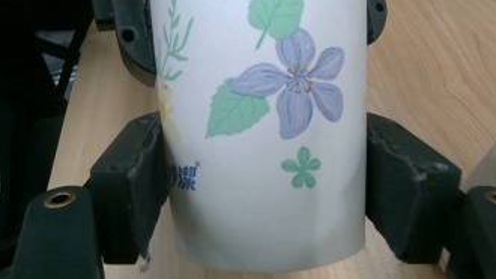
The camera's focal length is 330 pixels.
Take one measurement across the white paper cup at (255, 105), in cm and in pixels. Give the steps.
Actual size ≈ 5.0 cm
Opposite edges: (160, 105), (364, 105)
Size in pixels = 364 - 160 = 204 px
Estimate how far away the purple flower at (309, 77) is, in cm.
7.2
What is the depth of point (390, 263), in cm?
17.5
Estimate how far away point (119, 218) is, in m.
0.066
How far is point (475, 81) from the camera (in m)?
0.235
